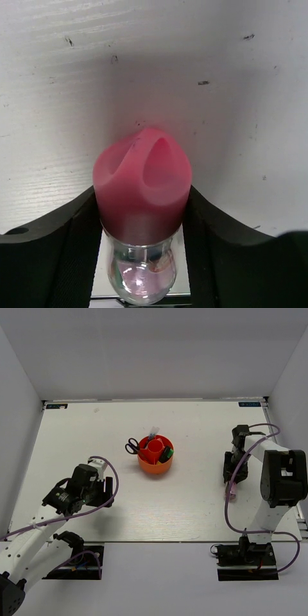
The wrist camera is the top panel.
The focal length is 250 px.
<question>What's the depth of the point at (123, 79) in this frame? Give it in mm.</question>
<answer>I'd estimate 98 mm.</answer>
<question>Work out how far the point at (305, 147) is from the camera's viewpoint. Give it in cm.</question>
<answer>12.3 cm or so.</answer>
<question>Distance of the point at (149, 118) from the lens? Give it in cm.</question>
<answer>11.2 cm or so.</answer>
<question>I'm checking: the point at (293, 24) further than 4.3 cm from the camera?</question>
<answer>Yes</answer>
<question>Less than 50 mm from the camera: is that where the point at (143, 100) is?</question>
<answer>No</answer>
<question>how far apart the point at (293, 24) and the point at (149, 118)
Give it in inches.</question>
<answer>That's roughly 2.5 in.</answer>
